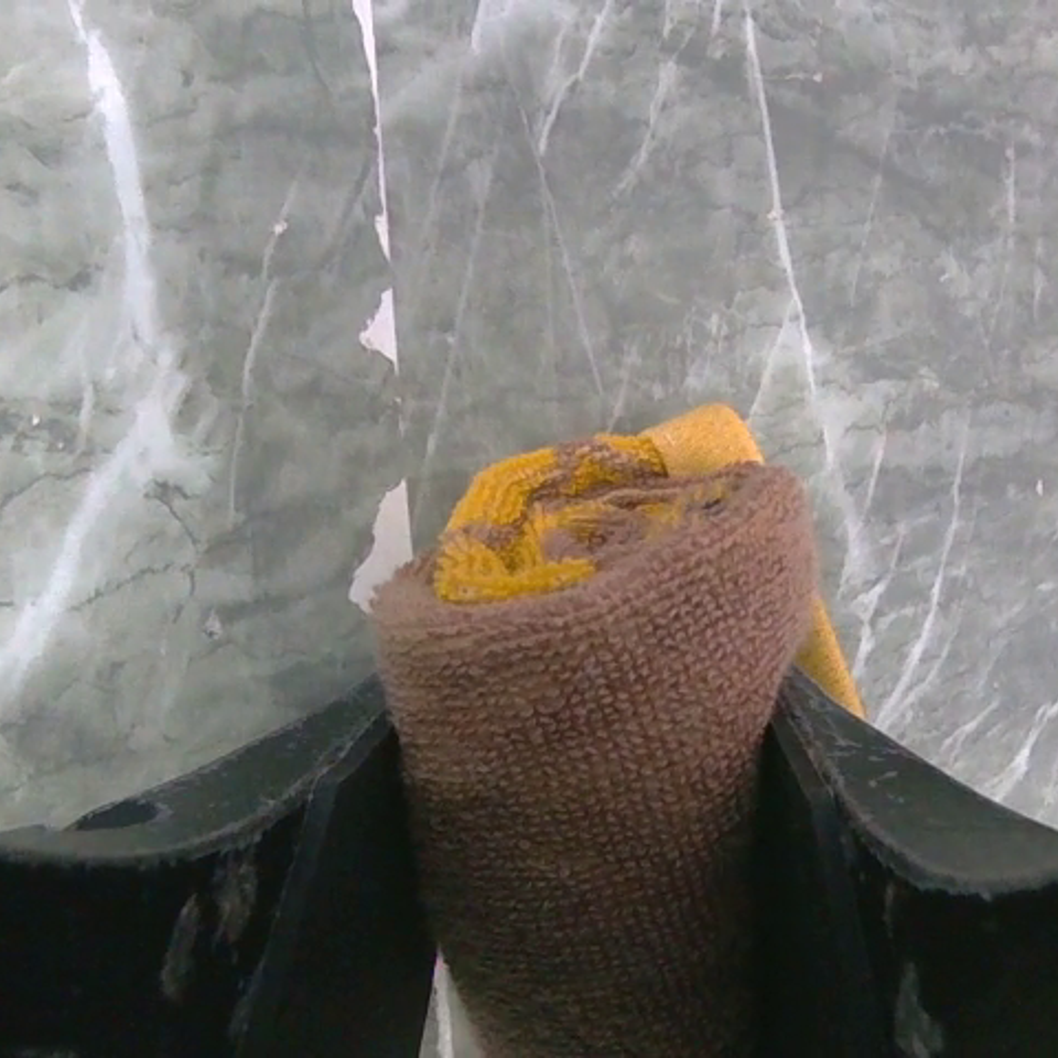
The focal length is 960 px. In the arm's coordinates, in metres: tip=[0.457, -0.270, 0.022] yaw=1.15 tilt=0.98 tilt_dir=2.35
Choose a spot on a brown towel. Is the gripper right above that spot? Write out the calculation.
Brown towel: pixel (591, 627)
Spot straight below the gripper: (562, 636)
Offset right in the image ≈ -0.022 m, ignoring height (the point only appears right of the landing spot because of the viewpoint)
Offset up in the image ≈ 0.009 m
Image right, in the arm's axes = (cos(yaw), sin(yaw)) = (cos(1.15), sin(1.15)) = (0.408, 0.913)
Image up, in the arm's axes = (-sin(yaw), cos(yaw)) = (-0.913, 0.408)
Move = offset right * image right + offset up * image up = -0.022 * (0.408, 0.913) + 0.009 * (-0.913, 0.408) = (-0.017, -0.016) m
Goal = tip + move = (0.457, -0.270) + (-0.017, -0.016) = (0.440, -0.286) m
Distance to move = sqrt((-0.017)^2 + (-0.016)^2) = 0.023 m
Lined up (within 0.02 m)? 0.023 >= 0.02, so no
